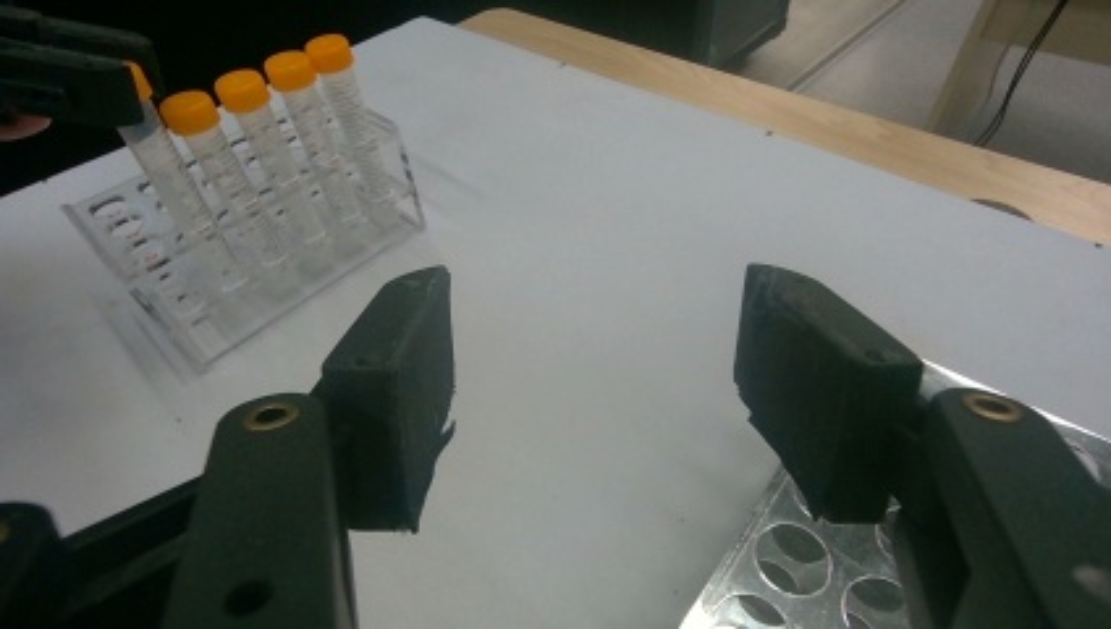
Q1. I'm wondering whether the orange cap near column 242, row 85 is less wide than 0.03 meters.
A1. yes

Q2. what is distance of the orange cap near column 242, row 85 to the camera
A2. The orange cap near column 242, row 85 sits about 252 millimeters away.

